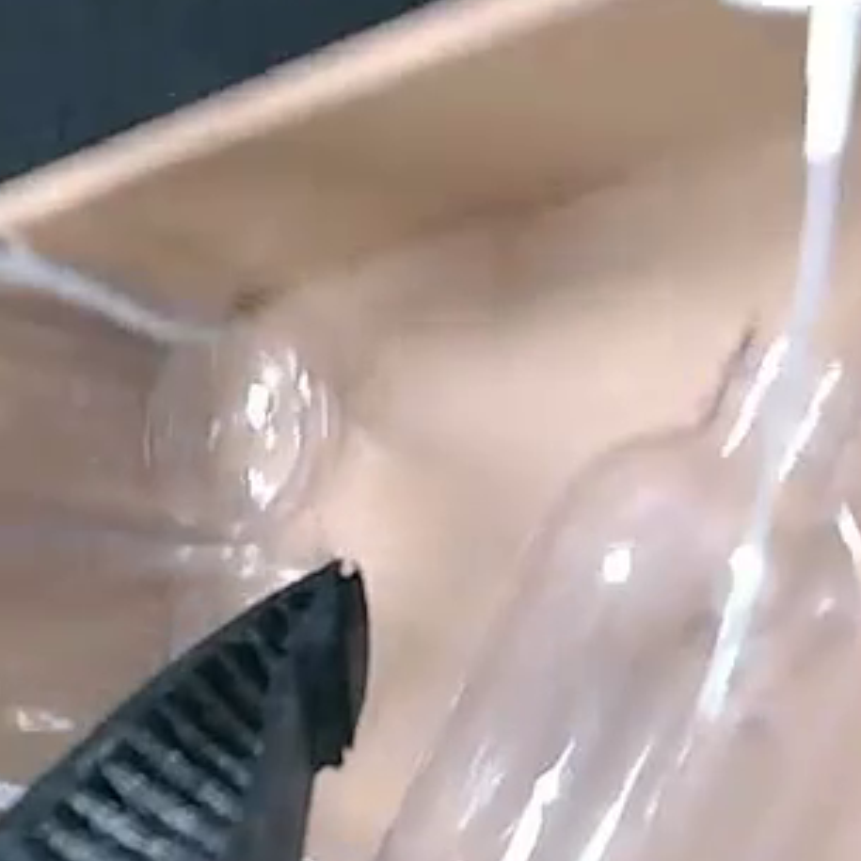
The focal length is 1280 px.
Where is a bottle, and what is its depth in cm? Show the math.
Location: (599, 794)
Edges: (467, 687), (771, 843)
Span in pixels = sqrt((771 - 467)**2 + (843 - 687)**2) = 342 px
Actual span ~ 4.9 cm
Depth = focal length * actual span / span in pixels = 1280 * 4.9 / 342 = 18.3 cm
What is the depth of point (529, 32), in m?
0.15
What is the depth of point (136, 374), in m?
0.22
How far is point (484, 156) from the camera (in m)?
0.18
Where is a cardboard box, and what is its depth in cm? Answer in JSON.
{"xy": [512, 204], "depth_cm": 19.3}
